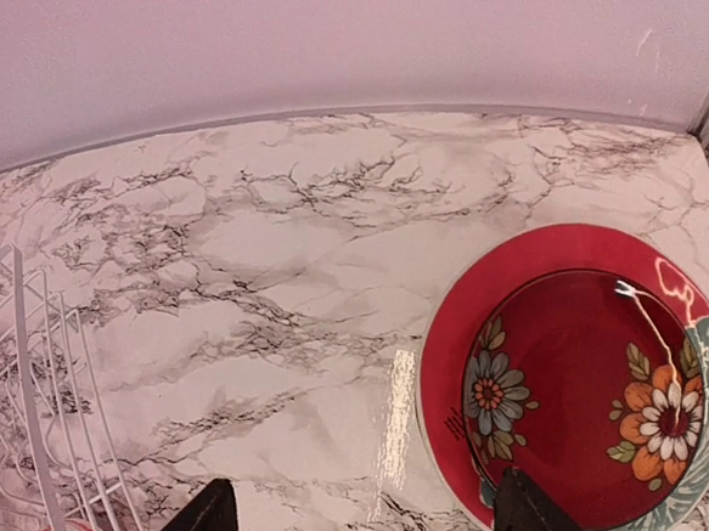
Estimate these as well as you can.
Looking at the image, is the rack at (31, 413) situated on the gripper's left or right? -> left
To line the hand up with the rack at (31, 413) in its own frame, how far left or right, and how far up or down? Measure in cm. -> 19.3 centimetres to the left, then 6.1 centimetres down
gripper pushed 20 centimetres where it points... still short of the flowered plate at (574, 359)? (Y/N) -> N
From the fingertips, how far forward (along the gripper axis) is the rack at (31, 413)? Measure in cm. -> 7.6 centimetres
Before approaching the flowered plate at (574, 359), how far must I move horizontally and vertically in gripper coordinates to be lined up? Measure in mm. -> 134 millimetres to the right, then 54 millimetres down
